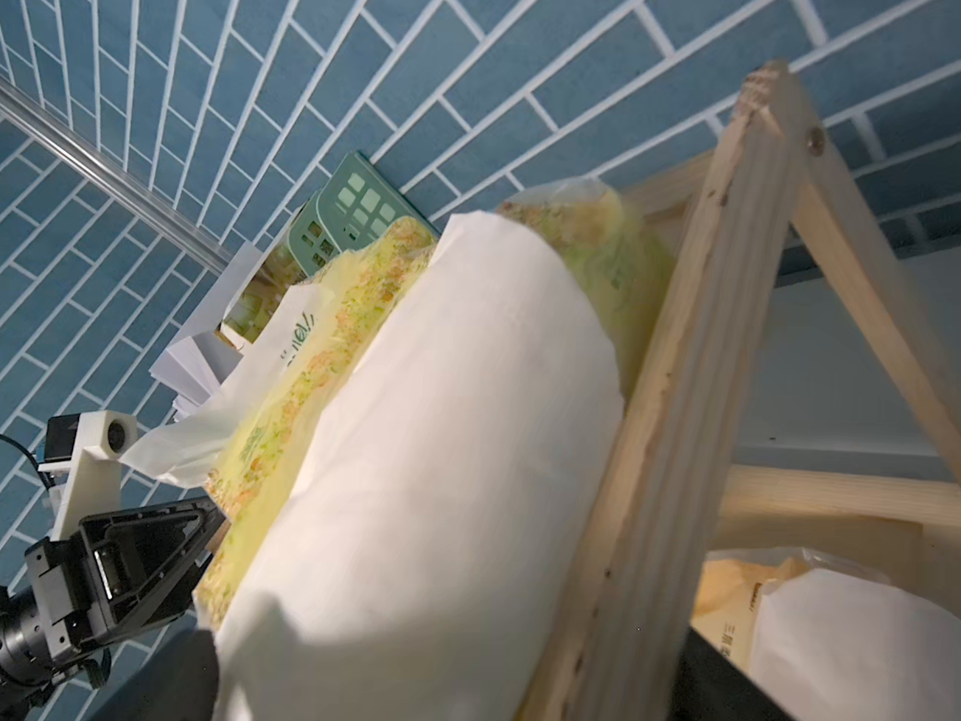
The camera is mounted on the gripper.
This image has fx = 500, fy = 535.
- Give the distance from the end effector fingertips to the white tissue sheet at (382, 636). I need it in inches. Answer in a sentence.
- The gap from the gripper tips to the white tissue sheet at (382, 636) is around 0.8 inches.
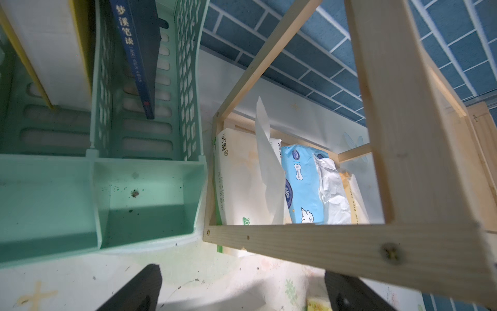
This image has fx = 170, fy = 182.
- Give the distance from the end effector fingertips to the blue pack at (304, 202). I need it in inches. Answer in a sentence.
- The gap from the gripper tips to the blue pack at (304, 202) is around 6.4 inches.
